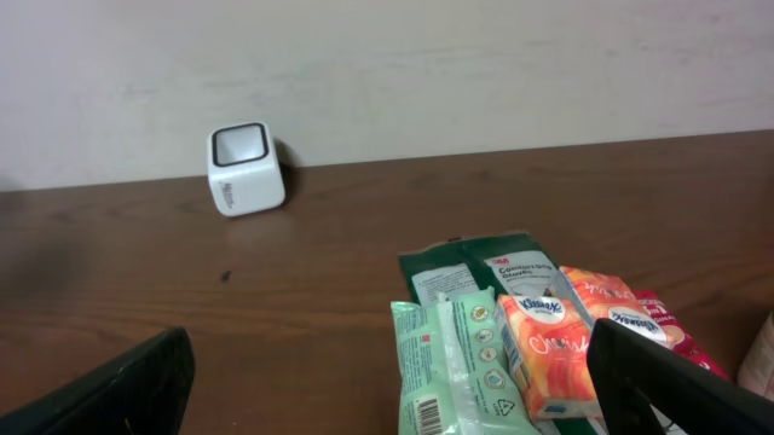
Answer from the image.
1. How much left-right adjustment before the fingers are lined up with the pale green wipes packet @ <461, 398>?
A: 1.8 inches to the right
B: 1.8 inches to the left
A
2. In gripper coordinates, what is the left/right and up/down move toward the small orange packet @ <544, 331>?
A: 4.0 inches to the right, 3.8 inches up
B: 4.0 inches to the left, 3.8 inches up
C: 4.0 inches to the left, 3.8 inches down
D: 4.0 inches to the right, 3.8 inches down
D
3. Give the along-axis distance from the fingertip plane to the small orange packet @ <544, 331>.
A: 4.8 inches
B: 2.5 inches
A
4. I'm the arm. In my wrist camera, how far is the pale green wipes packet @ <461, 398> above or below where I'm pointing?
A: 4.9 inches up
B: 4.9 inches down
B
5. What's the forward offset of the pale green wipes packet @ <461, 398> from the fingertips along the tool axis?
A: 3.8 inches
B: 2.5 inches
A
